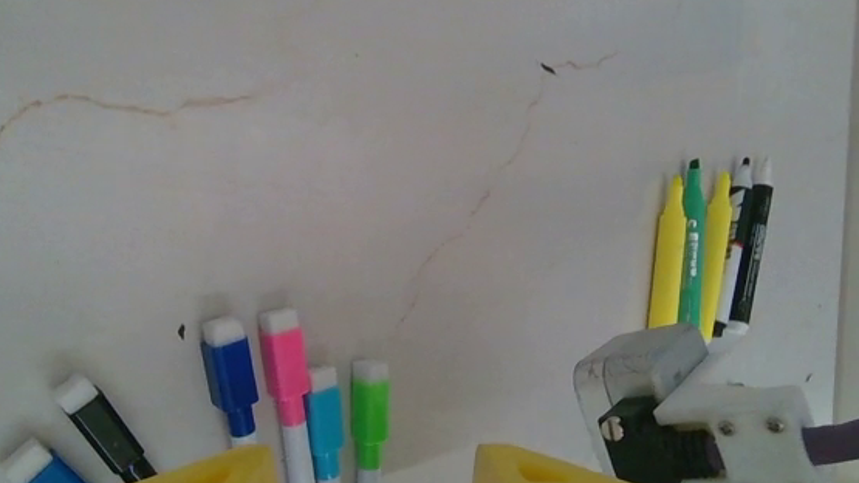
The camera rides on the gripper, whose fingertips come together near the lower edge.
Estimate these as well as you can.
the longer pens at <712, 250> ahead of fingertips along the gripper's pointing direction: 0.290 m
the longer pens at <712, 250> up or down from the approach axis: down
